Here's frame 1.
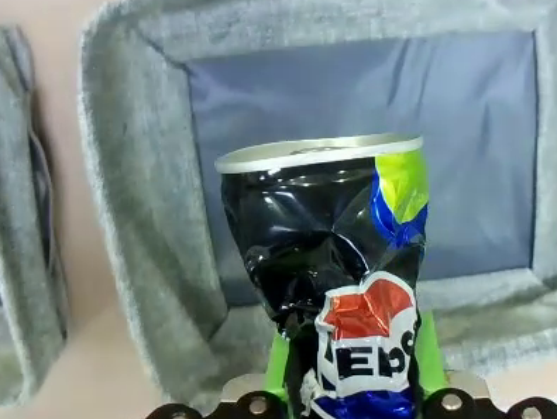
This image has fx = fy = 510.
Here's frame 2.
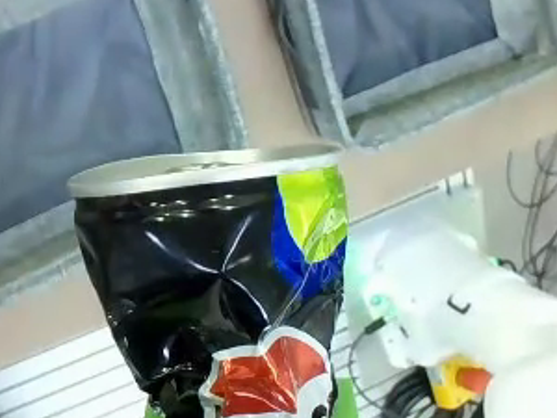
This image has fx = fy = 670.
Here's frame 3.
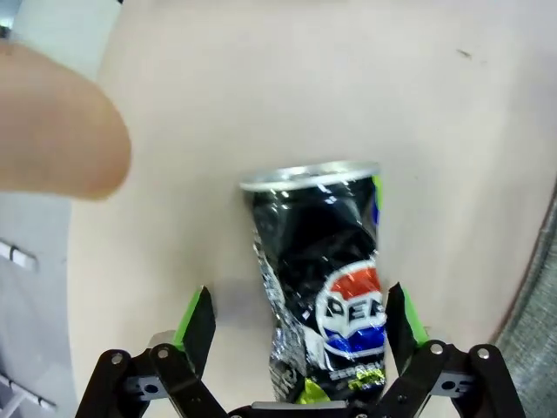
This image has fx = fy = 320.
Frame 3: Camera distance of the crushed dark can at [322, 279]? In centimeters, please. Roughly 10.6 centimetres.
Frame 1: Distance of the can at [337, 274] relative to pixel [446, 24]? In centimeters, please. About 21.2 centimetres apart.
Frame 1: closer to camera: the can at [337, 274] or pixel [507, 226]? Pretty sure it's the can at [337, 274].
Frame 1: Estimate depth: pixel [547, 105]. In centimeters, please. Close to 28.7 centimetres.
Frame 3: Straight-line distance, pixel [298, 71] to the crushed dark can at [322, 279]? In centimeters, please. I get 8.7 centimetres.
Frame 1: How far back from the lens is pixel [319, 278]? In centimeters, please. About 12.3 centimetres.
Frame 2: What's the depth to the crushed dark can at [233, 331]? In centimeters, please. Its depth is about 12.2 centimetres.
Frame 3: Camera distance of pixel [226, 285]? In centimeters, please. Approximately 14.8 centimetres.
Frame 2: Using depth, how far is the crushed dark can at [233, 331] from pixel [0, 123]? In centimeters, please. Around 46.2 centimetres, point to point.
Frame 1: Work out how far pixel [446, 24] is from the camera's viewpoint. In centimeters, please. The camera is 27.3 centimetres from pixel [446, 24].
